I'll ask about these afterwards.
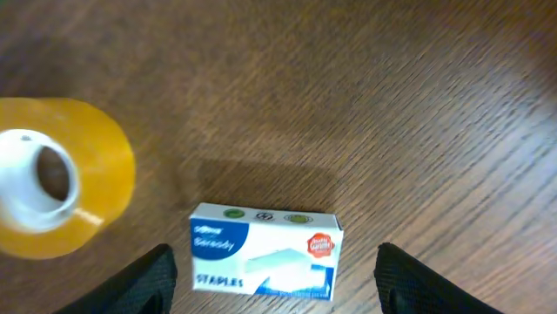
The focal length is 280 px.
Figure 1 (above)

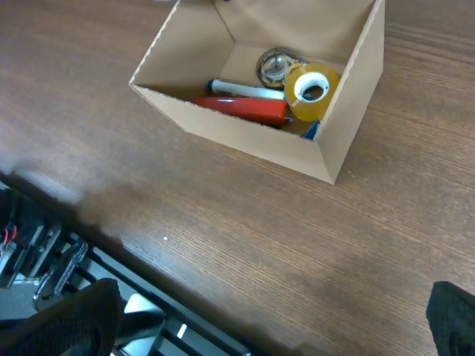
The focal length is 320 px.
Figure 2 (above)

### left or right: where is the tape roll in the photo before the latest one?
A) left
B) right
A) left

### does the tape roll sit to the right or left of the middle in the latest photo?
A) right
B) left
A) right

